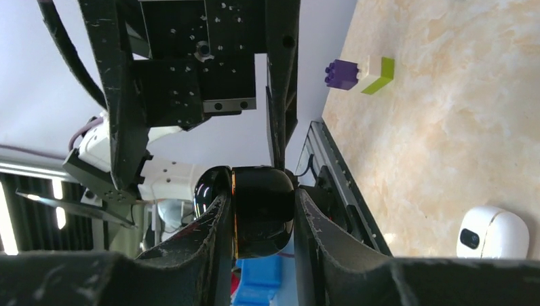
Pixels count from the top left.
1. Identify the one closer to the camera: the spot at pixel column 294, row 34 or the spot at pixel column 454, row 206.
spot at pixel column 294, row 34
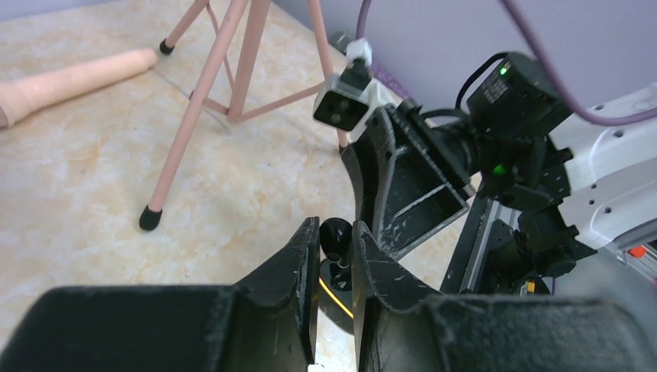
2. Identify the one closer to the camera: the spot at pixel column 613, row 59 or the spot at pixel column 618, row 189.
spot at pixel column 618, row 189
